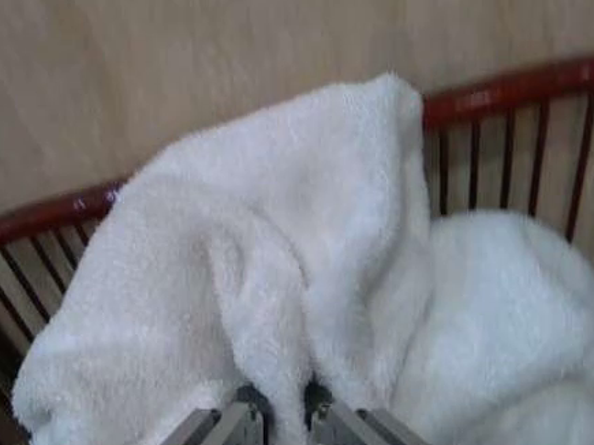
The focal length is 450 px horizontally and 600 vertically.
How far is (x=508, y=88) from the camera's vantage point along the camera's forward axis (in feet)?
0.750

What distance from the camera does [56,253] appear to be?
0.858 feet

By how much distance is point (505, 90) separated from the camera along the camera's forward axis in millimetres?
228

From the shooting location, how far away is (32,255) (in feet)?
0.865

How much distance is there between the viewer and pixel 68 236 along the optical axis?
0.841 ft

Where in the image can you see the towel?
(365, 288)
